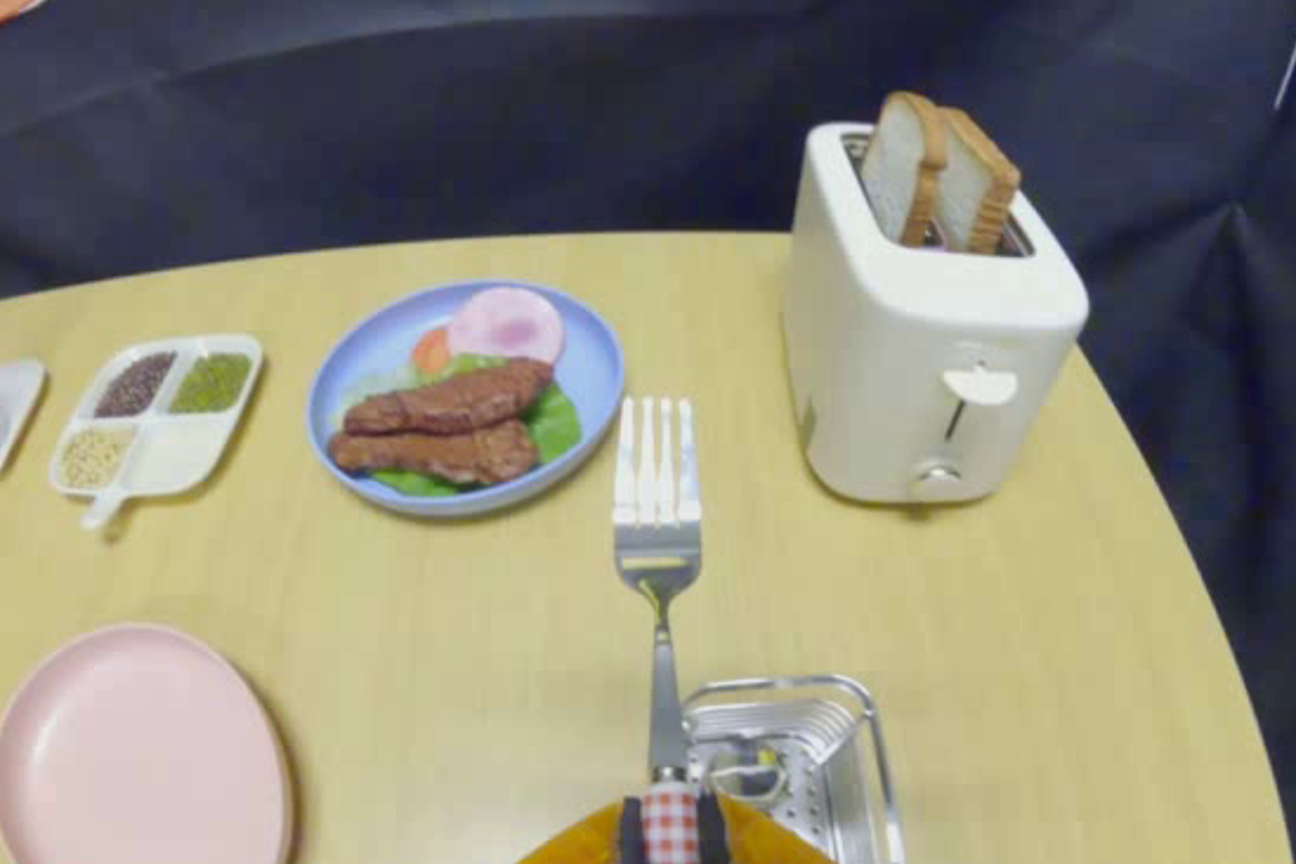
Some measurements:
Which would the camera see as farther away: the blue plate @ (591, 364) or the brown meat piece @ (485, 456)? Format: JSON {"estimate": "blue plate"}
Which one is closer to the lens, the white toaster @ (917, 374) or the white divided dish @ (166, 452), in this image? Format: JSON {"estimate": "white toaster"}
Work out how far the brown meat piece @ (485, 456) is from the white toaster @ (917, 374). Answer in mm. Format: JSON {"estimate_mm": 234}
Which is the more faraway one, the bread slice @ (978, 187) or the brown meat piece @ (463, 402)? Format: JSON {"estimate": "brown meat piece"}
